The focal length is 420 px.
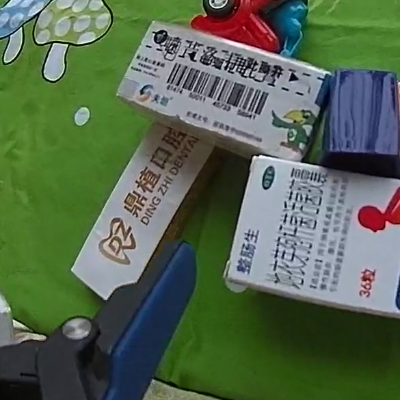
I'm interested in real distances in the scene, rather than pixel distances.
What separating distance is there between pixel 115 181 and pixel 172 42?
0.235ft

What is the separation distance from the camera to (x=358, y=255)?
0.367ft

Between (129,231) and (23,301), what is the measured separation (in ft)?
0.26

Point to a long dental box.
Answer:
[142, 207]

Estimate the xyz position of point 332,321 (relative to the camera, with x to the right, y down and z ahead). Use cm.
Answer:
(4.6, 4.6, 14.7)

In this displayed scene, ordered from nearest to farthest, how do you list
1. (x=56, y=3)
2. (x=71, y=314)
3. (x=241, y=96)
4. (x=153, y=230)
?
(x=241, y=96) < (x=153, y=230) < (x=71, y=314) < (x=56, y=3)

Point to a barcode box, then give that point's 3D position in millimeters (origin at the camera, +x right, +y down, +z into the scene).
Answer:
(224,90), at (8, -36, 138)

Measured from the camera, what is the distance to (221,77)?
139 millimetres

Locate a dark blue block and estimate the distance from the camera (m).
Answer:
(361,122), 0.112 m

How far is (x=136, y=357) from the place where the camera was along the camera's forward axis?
8.7 cm

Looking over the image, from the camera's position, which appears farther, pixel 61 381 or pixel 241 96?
pixel 241 96

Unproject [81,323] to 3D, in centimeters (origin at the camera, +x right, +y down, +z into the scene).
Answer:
(-2.7, 2.7, 8.8)

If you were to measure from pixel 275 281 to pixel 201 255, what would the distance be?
55 mm

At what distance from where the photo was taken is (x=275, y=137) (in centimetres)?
13.1

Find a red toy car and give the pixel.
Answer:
[255,6]

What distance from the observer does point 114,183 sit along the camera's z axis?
192 millimetres

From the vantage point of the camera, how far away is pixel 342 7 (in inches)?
6.86

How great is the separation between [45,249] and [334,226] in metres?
0.14

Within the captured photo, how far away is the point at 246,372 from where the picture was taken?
6.08 inches

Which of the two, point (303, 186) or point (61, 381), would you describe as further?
point (303, 186)

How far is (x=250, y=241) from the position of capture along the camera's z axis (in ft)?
0.41
